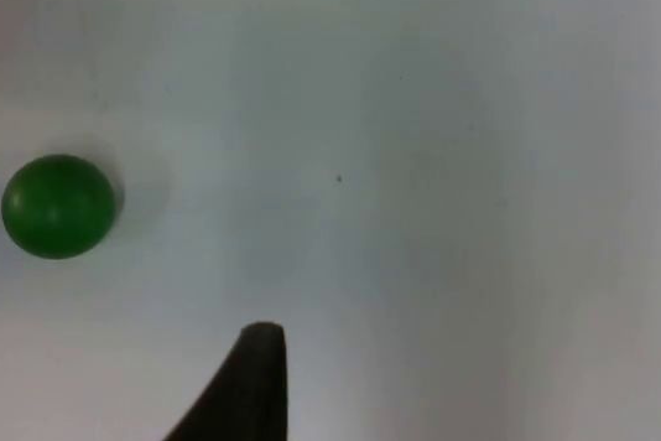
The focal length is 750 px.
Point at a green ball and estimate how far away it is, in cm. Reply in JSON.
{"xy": [57, 200], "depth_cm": 30.9}
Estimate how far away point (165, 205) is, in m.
0.346
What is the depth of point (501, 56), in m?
0.355
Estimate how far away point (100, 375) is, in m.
0.334
